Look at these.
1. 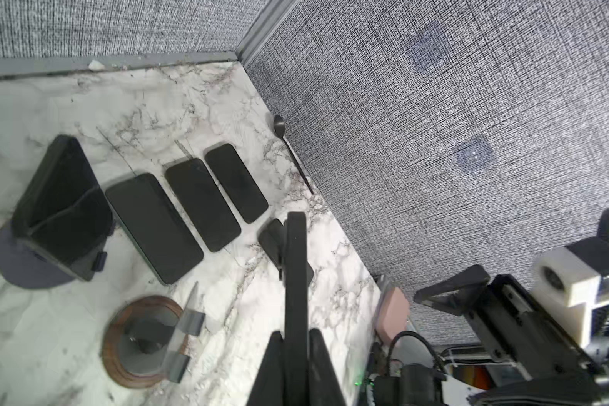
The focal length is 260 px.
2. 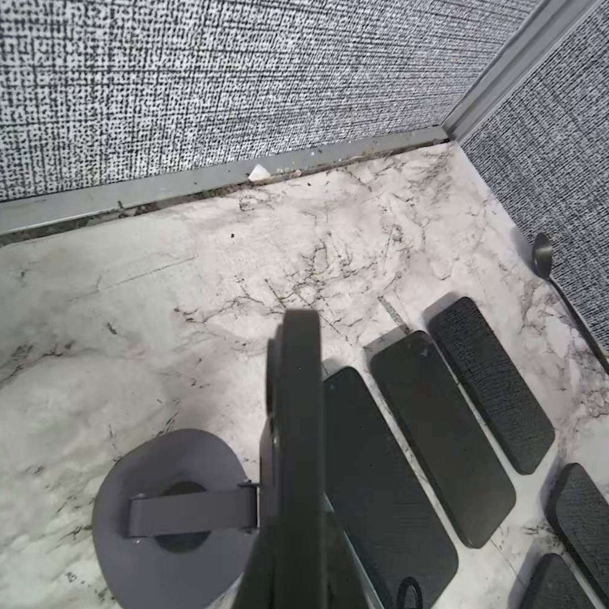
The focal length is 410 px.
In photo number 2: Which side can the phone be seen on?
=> right
